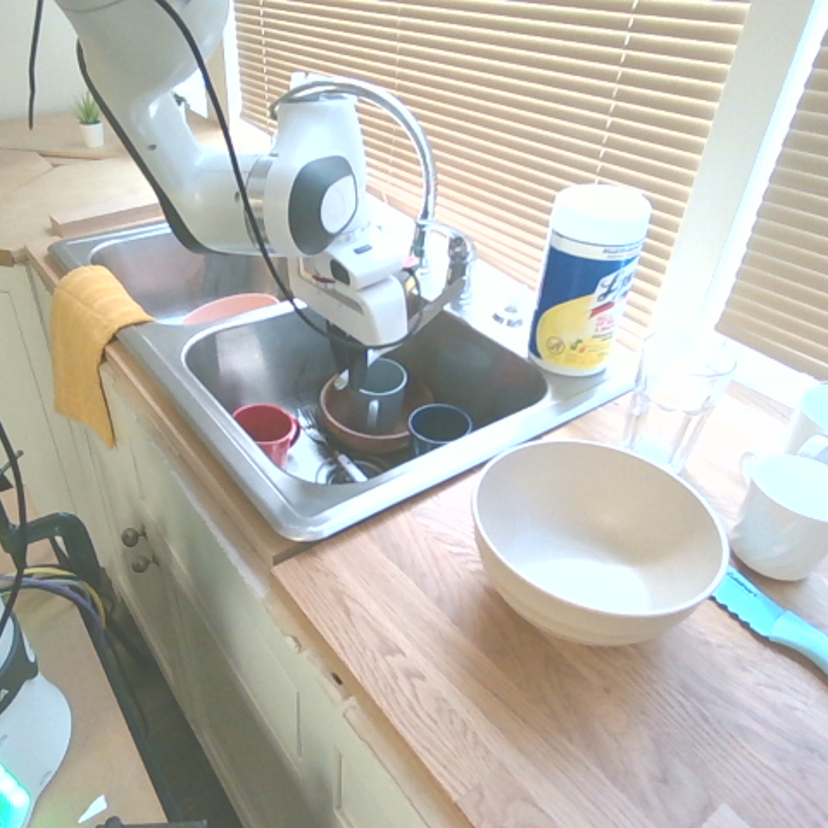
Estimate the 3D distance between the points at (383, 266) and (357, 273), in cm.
2.9
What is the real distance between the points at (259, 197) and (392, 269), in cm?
16.6
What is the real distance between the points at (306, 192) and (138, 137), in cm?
14.7
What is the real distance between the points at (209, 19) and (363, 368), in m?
0.467
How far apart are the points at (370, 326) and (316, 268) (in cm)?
8.6
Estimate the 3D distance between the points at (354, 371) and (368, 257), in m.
0.173
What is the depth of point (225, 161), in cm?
64.0
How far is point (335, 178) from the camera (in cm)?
61.6
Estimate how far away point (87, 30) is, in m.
0.434
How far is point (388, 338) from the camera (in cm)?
72.9
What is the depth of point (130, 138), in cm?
57.2
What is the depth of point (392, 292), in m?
0.713
